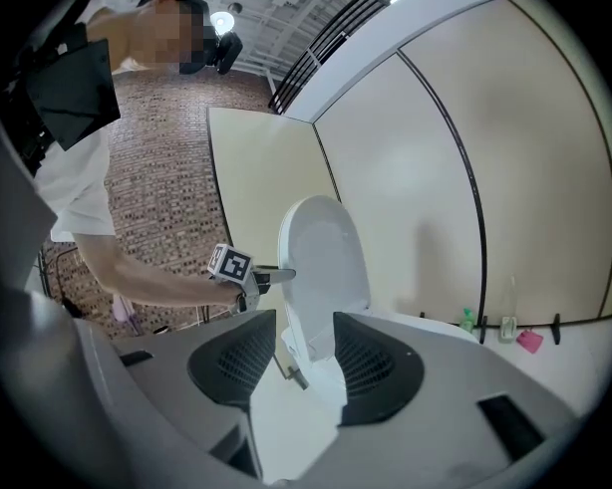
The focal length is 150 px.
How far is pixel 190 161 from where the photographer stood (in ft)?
5.818

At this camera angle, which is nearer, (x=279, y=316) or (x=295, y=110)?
(x=279, y=316)

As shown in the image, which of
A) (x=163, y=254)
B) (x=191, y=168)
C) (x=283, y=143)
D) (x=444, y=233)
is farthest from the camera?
(x=191, y=168)

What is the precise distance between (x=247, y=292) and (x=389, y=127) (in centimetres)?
110.8

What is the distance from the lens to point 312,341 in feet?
1.527

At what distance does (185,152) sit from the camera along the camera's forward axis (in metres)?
1.720

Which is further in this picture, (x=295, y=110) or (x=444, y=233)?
(x=295, y=110)

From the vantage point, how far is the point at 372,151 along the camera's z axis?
0.856 meters

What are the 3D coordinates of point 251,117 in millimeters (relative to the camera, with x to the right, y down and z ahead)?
(-367, -861, 797)

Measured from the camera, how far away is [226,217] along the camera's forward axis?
0.693 metres

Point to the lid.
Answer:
(324, 250)

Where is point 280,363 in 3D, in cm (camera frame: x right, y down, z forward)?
(-15.1, 71.8, 77.9)

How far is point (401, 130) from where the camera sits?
0.669m

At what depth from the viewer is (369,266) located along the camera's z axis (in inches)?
45.35

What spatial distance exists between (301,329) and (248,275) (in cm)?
26.0

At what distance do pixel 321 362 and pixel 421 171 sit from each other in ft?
3.364

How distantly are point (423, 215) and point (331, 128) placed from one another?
94.1cm

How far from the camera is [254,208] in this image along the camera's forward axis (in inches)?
30.81
